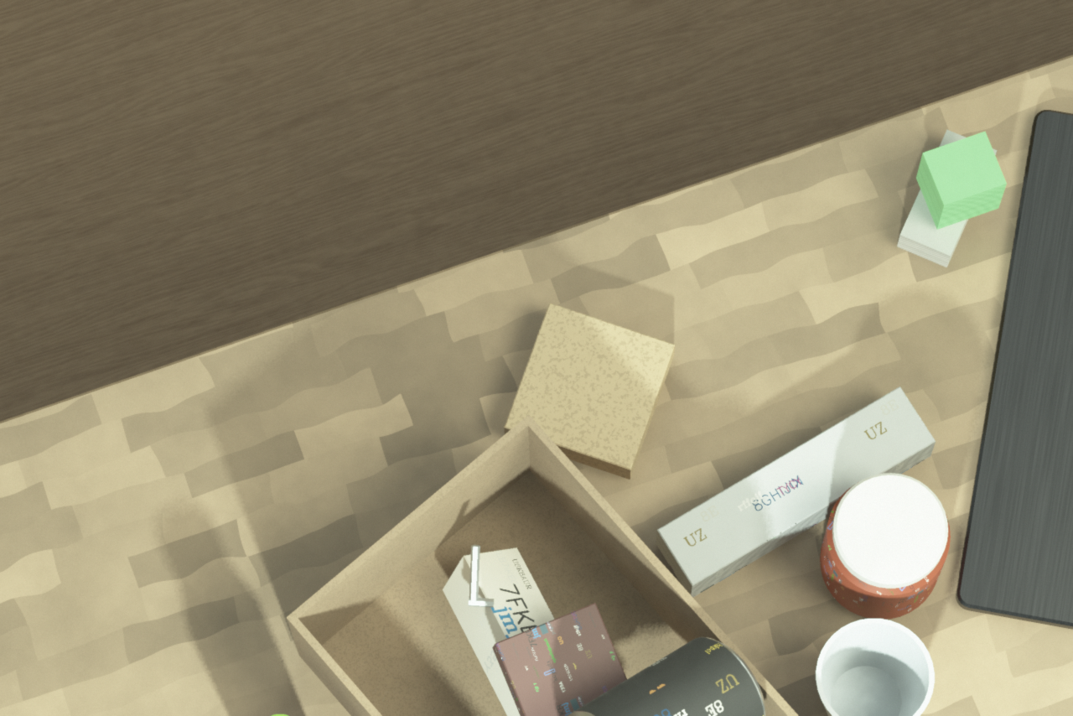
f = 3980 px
which one closer to camera, the jar @ (884, 546) or the surface at (95, 345)?

the jar @ (884, 546)

what is distance of the block @ (961, 180) to the camera
No need to be exact.

9 feet

what depth is the box @ (593, 388) at
No need to be exact.

9 feet

How far back from the surface at (692, 677) is the surface at (568, 85) along the optical axis? No need to be exact.

4 feet

Estimate the distance from the camera to the surface at (552, 323). No need to be exact.

9 feet

